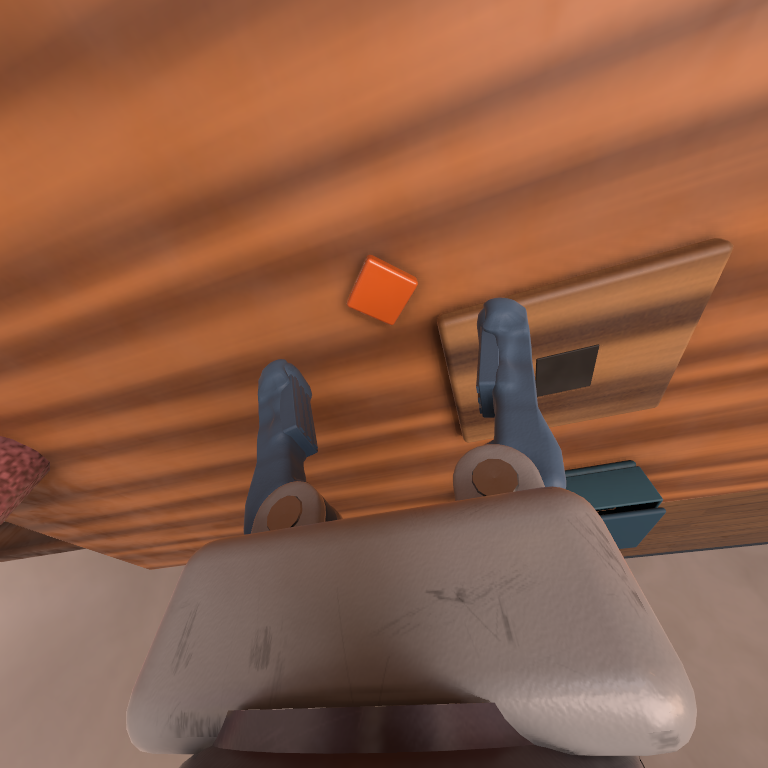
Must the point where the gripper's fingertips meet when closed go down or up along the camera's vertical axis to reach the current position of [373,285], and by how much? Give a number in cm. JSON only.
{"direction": "up", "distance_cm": 3.7}

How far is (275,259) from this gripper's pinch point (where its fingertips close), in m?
0.079

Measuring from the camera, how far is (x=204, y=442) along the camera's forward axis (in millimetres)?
254

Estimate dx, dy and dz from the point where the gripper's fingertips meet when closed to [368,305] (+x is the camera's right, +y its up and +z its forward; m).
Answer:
(-0.009, 0.029, 0.036)

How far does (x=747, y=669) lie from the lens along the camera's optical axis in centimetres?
224.8

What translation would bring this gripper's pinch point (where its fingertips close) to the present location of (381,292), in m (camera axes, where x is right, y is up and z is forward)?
(-0.002, 0.034, 0.031)

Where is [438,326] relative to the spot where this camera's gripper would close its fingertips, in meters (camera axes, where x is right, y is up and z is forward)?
(0.030, 0.019, 0.045)

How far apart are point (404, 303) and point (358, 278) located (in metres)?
0.027

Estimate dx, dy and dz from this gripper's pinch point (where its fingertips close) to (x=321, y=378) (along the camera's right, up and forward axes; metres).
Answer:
(-0.044, -0.010, 0.082)

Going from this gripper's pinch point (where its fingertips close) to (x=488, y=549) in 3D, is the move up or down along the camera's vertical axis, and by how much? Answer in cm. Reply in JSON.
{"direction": "down", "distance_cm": 3.6}

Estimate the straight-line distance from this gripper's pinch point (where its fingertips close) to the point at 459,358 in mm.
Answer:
72

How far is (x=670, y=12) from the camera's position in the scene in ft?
0.316

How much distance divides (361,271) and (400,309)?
0.029 m

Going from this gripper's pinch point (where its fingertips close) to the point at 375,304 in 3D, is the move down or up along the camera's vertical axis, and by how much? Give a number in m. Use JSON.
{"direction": "up", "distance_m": 0.029}

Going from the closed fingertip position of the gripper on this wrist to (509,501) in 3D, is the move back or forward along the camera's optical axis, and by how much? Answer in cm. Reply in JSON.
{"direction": "back", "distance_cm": 7.7}

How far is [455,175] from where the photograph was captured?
126 mm

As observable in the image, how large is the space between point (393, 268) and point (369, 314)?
0.090 ft

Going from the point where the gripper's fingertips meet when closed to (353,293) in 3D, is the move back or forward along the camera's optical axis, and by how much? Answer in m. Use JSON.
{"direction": "forward", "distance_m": 0.031}

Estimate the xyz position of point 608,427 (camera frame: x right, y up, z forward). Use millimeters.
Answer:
(187, -36, 247)

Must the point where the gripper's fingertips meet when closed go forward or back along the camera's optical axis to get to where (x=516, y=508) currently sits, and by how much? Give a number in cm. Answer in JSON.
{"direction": "back", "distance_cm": 7.9}
